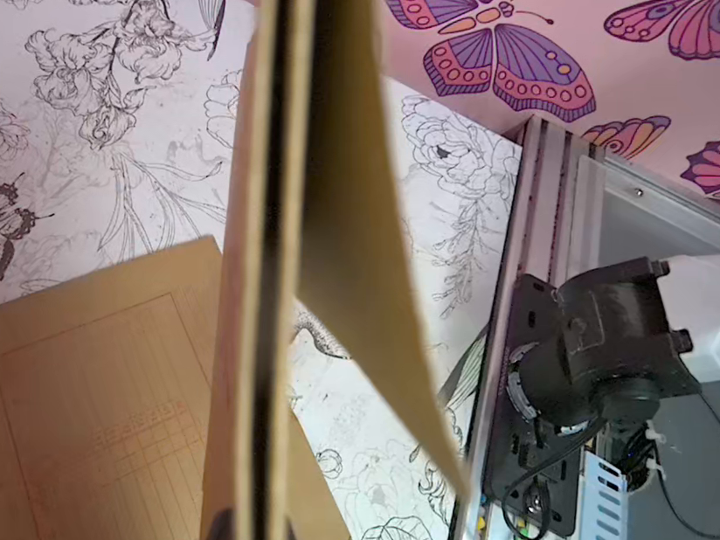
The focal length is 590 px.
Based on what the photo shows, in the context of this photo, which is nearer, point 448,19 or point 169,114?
point 169,114

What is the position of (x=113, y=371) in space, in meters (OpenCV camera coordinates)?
(-0.183, 0.069, 0.414)

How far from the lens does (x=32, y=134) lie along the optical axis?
465 mm

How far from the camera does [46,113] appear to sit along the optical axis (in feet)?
1.572

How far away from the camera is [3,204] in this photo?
43.1 centimetres

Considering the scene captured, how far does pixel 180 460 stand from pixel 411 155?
14.35 inches

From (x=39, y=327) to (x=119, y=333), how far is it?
57 millimetres

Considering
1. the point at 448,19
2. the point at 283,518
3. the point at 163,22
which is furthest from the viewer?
the point at 448,19

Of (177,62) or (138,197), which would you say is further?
(177,62)

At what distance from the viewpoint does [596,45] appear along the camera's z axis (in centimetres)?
62.6

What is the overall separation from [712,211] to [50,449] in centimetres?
71.4

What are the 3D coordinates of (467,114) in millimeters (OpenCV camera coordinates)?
(122, -178, 732)

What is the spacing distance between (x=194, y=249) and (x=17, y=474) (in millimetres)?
202

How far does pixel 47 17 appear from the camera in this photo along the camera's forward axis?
52.2 cm

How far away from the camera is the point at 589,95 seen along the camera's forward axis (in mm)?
672

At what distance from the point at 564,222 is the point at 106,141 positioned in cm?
46.2

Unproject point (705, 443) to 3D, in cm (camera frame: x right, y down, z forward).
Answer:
(29.1, 13.7, 59.3)

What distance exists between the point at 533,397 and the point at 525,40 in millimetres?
347

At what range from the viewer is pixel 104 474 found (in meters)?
0.384

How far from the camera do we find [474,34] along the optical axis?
648mm

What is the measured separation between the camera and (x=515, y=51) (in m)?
0.652

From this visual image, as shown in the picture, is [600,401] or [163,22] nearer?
[600,401]

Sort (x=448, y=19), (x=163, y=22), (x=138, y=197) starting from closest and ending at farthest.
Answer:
1. (x=138, y=197)
2. (x=163, y=22)
3. (x=448, y=19)
